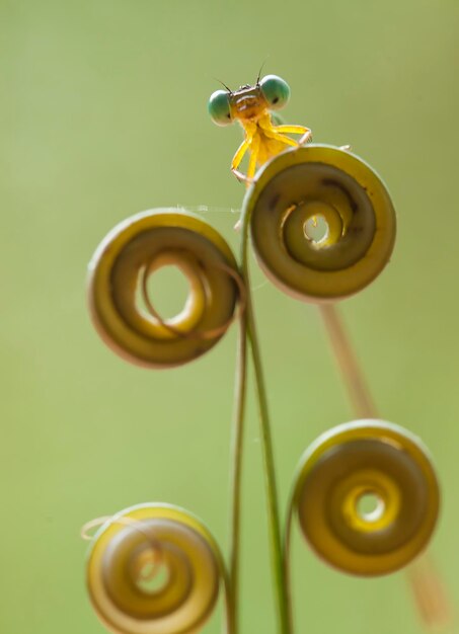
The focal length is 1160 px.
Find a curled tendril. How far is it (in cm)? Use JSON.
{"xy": [338, 216], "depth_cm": 5.9}
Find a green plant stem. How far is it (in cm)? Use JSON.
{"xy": [238, 474], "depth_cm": 5.6}
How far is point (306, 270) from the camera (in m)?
0.057
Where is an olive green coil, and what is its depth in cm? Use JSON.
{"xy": [362, 477], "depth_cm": 5.6}
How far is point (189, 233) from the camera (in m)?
0.056
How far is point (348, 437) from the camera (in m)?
0.056
